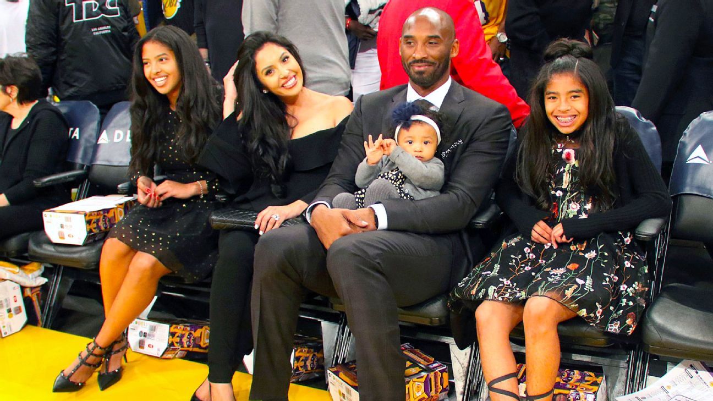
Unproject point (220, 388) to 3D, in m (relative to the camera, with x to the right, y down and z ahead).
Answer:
(-0.53, 0.74, 2.59)

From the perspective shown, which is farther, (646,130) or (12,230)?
(12,230)

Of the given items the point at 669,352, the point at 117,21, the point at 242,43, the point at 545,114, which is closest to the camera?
the point at 669,352

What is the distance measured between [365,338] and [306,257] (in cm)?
39

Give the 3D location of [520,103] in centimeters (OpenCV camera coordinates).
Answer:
(76, -45, 308)

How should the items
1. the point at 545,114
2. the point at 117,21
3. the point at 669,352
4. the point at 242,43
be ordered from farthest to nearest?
the point at 117,21 → the point at 242,43 → the point at 545,114 → the point at 669,352

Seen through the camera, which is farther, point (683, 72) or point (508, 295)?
point (683, 72)

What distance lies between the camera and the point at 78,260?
10.7 ft

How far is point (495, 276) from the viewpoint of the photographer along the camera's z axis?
93.0 inches

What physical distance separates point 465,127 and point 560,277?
73cm

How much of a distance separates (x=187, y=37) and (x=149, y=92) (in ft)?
1.07

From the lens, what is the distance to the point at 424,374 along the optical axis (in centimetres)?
252

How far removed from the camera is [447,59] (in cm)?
273

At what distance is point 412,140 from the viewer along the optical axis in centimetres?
251

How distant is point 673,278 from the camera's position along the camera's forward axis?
3357 mm

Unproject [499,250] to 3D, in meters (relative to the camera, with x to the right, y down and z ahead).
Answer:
(0.54, 0.19, 2.52)

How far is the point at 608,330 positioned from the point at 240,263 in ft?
4.57

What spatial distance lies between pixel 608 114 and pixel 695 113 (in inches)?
31.9

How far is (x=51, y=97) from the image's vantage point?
5.71 metres

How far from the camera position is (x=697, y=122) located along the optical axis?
9.00 feet

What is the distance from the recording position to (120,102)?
4.00m

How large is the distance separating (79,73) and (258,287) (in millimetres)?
2683
